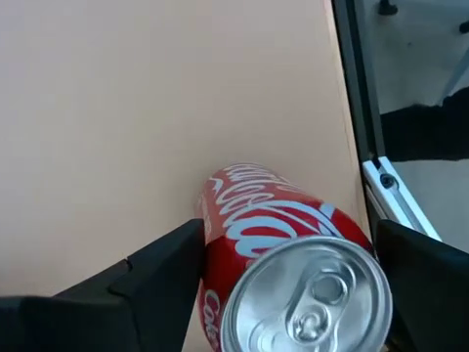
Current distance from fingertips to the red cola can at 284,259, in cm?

approx. 3.1 cm

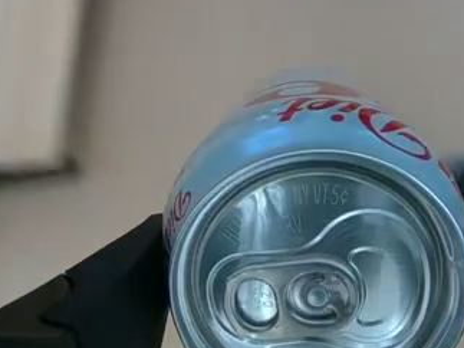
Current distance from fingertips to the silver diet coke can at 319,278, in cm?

approx. 3.3 cm

